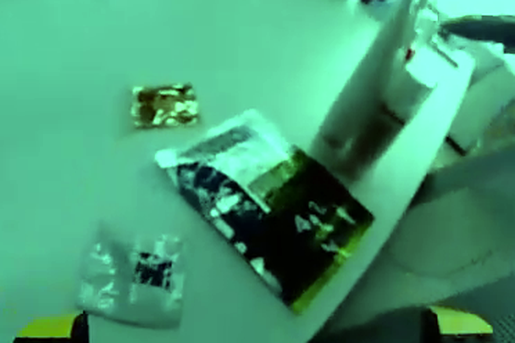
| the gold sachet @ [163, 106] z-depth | 26.1 centimeters |
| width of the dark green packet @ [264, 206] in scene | 15.1 centimeters |
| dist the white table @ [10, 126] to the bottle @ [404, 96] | 33.8 centimeters |
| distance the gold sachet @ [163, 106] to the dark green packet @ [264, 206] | 13.5 centimeters |
